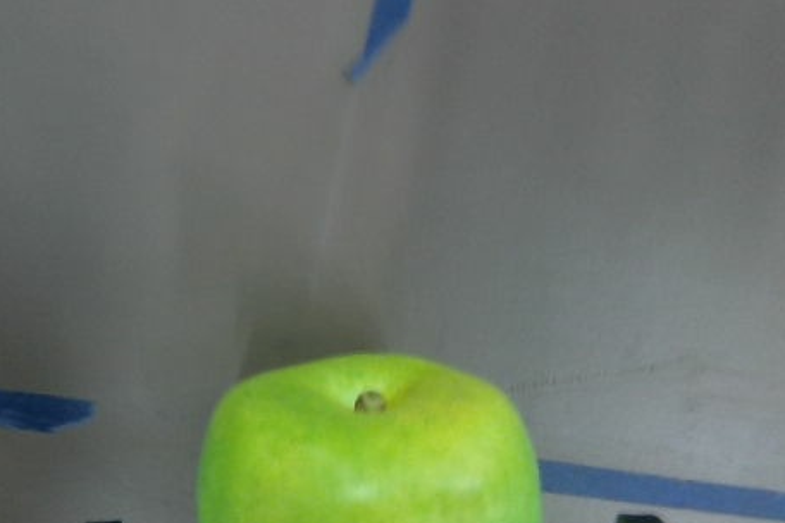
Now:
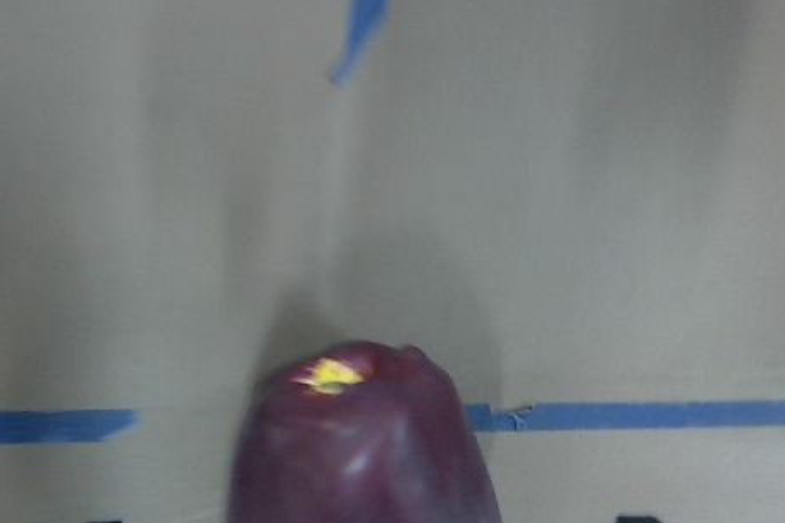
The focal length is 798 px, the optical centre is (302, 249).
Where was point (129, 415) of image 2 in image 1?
[88, 407]
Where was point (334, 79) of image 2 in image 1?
[348, 78]
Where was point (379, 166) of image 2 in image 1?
[385, 174]
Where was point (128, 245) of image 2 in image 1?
[113, 219]
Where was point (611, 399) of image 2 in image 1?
[606, 466]
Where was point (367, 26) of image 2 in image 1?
[387, 28]
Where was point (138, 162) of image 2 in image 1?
[136, 133]
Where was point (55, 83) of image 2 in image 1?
[63, 38]
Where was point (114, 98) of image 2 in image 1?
[120, 63]
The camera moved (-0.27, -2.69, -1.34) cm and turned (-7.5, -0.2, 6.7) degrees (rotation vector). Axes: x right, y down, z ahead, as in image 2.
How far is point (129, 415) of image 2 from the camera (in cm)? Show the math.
Match in image 1: (88, 407)
Lens distortion: small
Without the rotation = (88, 407) rotated by (7.5, 0.2, -6.7) degrees = (108, 324)
Disparity in y = 324 - 415 = -91 px
Pixels from centre = 324 - 249 = 75 px
Depth = (focal length · move down - pixels from centre · move ahead) / disparity = (798 · (-2.69) - 75 · (-1.34)) / (-91) = (-2146.62 - (-100.5)) / (-91) = -2046.12 / (-91) = 22.5 cm
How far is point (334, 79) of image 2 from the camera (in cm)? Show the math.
Match in image 1: (348, 78)
Lens distortion: small
Without the rotation = (348, 78) rotated by (7.5, 0.2, -6.7) degrees = (325, -39)
Disparity in y = -39 - 79 = -118 px
Pixels from centre = -39 - 249 = -288 px
Depth = (focal length · move down - pixels from centre · move ahead) / disparity = (798 · (-2.69) - (-288) · (-1.34)) / (-118) = (-2146.62 - 385.92) / (-118) = -2532.54 / (-118) = 21.5 cm
